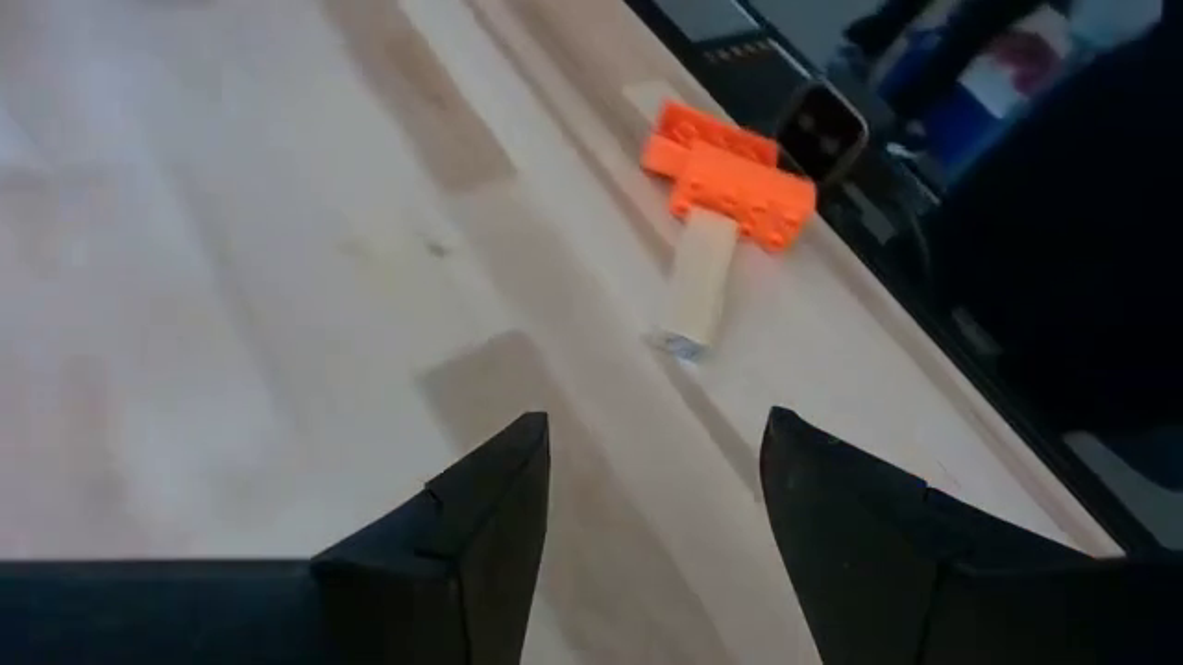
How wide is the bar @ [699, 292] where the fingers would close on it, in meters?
0.025 m
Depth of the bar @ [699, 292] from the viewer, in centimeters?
26.9 cm
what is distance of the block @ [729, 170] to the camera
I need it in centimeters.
28.5 cm
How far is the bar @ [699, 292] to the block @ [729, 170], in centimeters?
6.4 cm
